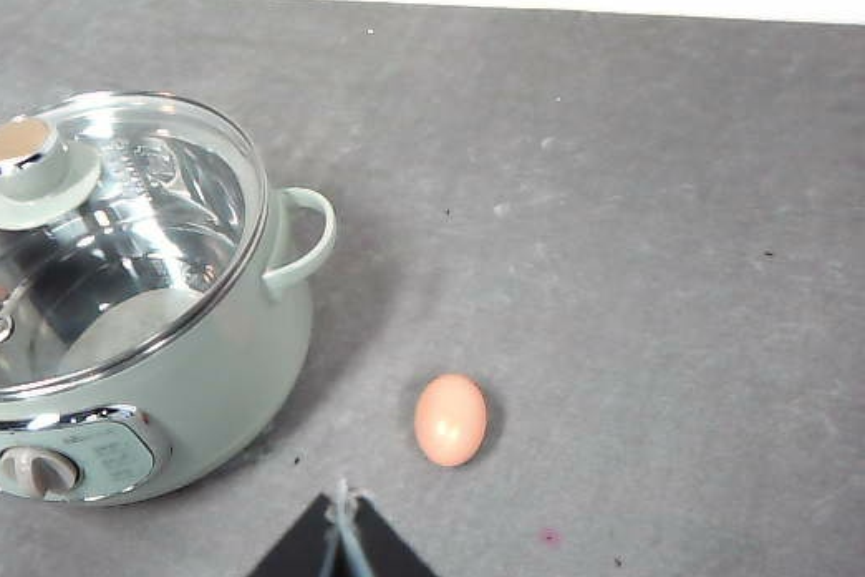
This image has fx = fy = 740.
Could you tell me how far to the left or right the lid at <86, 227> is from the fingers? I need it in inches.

left by 7.0 inches

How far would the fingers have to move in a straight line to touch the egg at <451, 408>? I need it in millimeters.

roughly 302 millimeters

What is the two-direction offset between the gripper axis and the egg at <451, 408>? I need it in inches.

right by 2.4 inches, down by 4.2 inches

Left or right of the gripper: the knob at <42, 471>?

left

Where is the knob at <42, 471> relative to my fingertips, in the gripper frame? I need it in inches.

left by 6.3 inches, down by 4.8 inches, forward by 9.1 inches

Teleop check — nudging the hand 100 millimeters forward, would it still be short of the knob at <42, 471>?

yes

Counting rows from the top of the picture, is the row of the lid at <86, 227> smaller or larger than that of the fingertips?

smaller

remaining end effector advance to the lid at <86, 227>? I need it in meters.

roughly 0.397 meters

